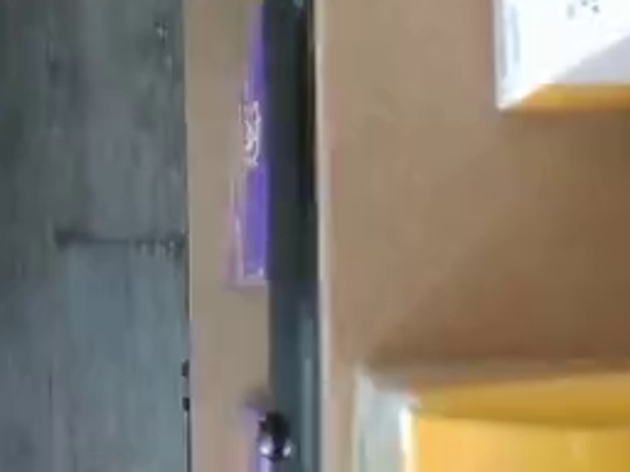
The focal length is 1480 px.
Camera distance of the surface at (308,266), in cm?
It's about 25.6 centimetres away.
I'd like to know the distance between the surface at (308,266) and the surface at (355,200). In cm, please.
About 1.9 centimetres apart.
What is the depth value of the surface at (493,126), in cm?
Roughly 24.7 centimetres.
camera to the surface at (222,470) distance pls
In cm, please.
It's about 88.9 centimetres away.
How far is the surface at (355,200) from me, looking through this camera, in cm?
24.3 centimetres.
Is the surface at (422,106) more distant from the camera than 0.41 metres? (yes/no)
no
